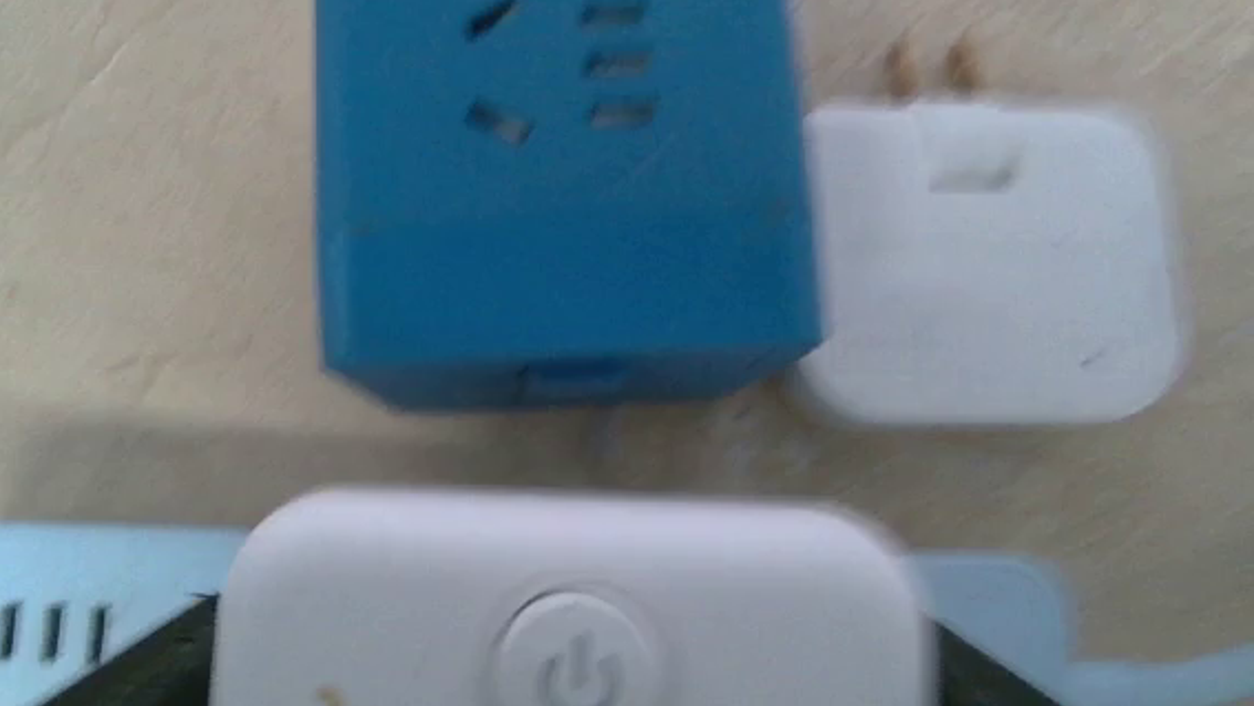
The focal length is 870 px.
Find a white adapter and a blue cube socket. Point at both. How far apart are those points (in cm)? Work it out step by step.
White adapter: at (996, 240), depth ≈ 14.3 cm
Blue cube socket: at (562, 209), depth ≈ 9.8 cm
Gap across the image ≈ 7.3 cm
Depth gap = 14.3 − 9.8 = 4.5 cm
Distance = √(gap across the image² + depth gap²) = √(7.3² + 4.5²) = 8.6 cm
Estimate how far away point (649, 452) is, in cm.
15.3
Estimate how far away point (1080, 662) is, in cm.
14.7
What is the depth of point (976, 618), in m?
0.122
